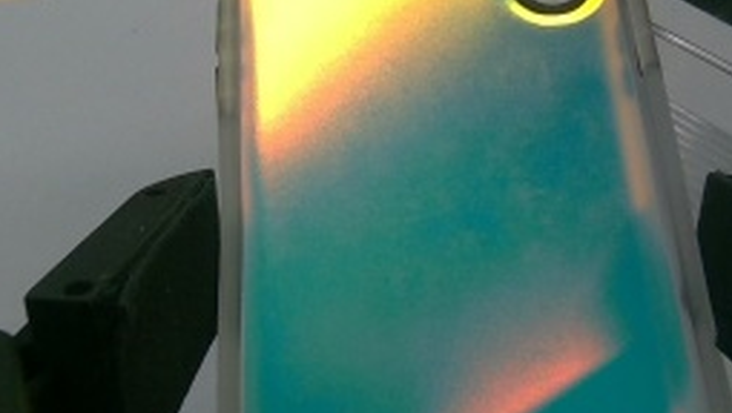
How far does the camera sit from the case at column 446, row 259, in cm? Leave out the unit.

8.2

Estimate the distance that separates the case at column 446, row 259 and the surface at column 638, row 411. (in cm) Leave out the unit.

3.1

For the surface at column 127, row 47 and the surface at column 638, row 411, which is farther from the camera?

surface at column 127, row 47

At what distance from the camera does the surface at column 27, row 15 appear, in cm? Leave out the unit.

30.9

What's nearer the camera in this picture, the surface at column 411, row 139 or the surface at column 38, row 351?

surface at column 38, row 351

